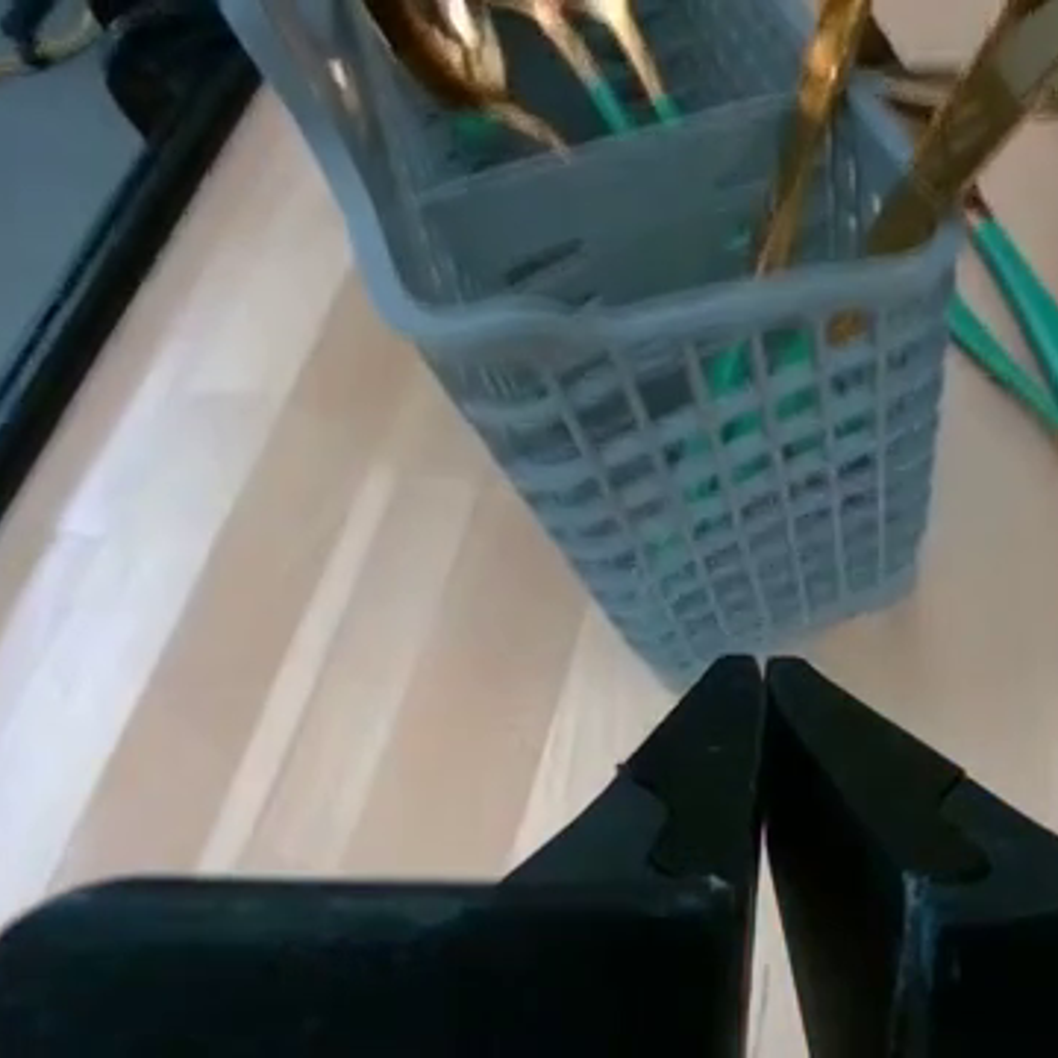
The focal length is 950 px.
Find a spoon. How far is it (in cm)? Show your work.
Location: (451, 48)
Opposite edges: (432, 96), (500, 55)
Apparent size = sqrt((500 - 432)**2 + (96 - 55)**2) = 79 px
True size ~ 2.0 cm
Distance = focal length * true size / apparent size = 950 * 2.0 / 79 = 24.1 cm
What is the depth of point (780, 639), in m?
0.262
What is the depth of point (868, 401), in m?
0.189
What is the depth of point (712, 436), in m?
0.186
